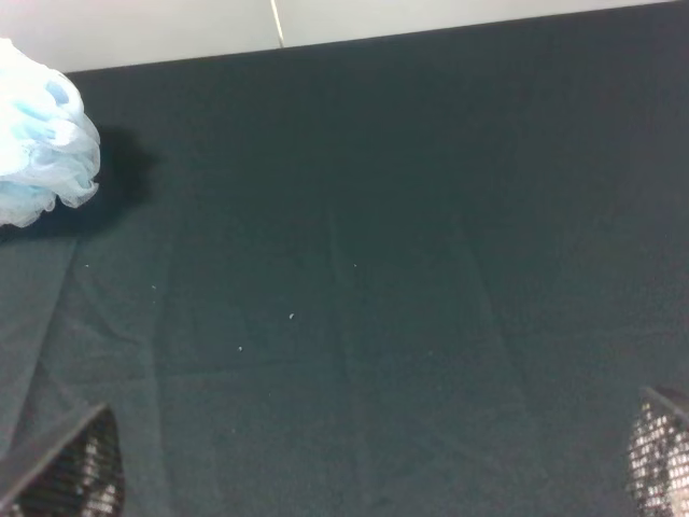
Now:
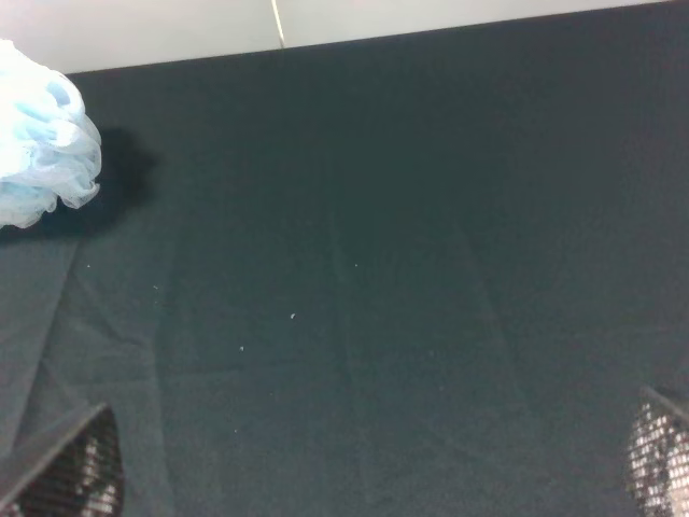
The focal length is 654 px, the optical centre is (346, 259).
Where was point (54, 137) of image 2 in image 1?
[53, 136]
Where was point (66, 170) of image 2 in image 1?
[64, 169]
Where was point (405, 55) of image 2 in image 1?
[404, 55]
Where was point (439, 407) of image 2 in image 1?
[438, 408]
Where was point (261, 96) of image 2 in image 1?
[260, 95]
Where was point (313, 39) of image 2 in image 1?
[313, 38]
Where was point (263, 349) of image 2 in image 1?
[261, 349]
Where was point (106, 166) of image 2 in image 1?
[104, 165]
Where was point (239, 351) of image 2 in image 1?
[237, 351]
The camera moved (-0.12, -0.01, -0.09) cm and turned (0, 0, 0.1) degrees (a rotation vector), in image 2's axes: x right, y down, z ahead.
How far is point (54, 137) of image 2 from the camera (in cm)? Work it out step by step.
Same point in image 1: (53, 136)
Lens distortion: small
With the camera's turn undone = (53, 136) rotated by (0, 0, -0.1) degrees = (53, 137)
Shift in x = 53 - 54 = -1 px, too small to triangulate
Estimated depth ≈ 49.3 cm
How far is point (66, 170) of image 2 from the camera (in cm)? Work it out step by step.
Same point in image 1: (64, 169)
Lens distortion: small
With the camera's turn undone = (64, 169) rotated by (0, 0, -0.1) degrees = (64, 169)
Shift in x = 64 - 66 = -2 px, too small to triangulate
Estimated depth ≈ 50.4 cm
